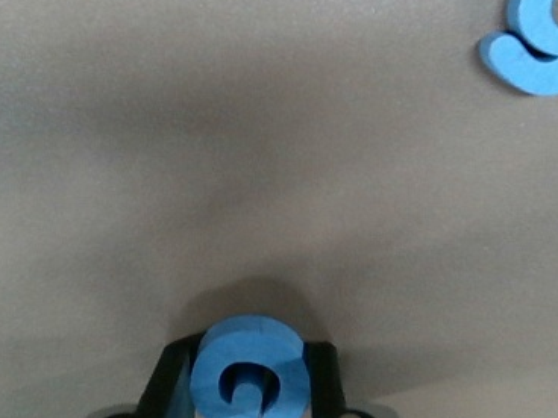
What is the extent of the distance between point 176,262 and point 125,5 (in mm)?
64

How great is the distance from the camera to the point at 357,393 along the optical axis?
163 mm

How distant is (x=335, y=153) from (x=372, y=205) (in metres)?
0.016

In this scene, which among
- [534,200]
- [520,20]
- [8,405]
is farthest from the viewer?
[8,405]

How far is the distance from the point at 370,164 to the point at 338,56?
0.088ft

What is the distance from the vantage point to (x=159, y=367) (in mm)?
150

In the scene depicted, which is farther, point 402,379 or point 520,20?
point 402,379

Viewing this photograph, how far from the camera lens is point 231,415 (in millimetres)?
155

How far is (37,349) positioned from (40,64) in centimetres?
7.6

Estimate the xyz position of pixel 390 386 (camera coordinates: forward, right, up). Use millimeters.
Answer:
(162, 30, -48)

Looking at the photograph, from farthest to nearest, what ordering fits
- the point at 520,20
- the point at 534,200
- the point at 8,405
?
the point at 8,405, the point at 534,200, the point at 520,20

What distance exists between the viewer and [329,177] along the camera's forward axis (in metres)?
0.142

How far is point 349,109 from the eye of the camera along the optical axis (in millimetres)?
136

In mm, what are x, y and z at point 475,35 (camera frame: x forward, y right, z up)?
(129, 45, 39)

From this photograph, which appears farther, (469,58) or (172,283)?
(172,283)

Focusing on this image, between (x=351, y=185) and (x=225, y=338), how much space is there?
0.162 feet

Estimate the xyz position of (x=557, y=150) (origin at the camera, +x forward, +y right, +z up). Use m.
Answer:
(0.138, 0.066, 0.014)

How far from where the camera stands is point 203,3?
0.423 ft

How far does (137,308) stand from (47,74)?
0.207 feet

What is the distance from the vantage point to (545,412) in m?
0.163

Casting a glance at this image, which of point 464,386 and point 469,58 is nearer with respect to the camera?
point 469,58

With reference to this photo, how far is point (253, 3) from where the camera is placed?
0.422 ft

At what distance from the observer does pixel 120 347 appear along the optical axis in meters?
0.160
